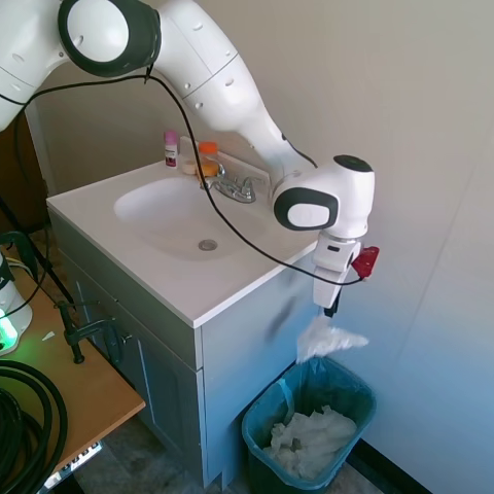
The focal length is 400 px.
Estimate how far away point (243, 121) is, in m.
0.621
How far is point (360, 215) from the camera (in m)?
0.696
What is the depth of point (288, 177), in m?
0.700
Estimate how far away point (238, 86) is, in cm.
56.6
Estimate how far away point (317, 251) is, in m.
0.718
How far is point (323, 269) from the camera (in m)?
0.718
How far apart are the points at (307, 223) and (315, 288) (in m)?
0.125
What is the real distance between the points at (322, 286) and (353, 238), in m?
0.102
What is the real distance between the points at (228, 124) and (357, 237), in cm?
30.1
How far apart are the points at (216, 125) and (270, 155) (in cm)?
16.8
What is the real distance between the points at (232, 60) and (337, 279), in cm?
39.1
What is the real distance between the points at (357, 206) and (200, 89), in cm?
31.8
